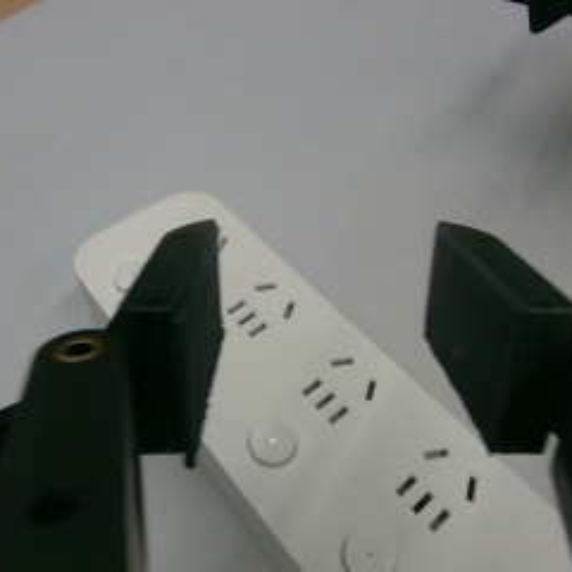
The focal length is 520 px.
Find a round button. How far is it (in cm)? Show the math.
Location: (275, 437)
Opposite edges: (249, 444), (296, 444)
Size in pixels = 296 - 249 = 47 px
Real size ~ 1.5 cm
Distance = focal length * real size / size in pixels = 520 * 1.5 / 47 = 16.6 cm
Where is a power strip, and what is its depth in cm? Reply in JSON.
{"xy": [365, 485], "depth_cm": 15.2}
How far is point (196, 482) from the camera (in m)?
0.182
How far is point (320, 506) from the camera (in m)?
0.148
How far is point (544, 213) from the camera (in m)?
0.269
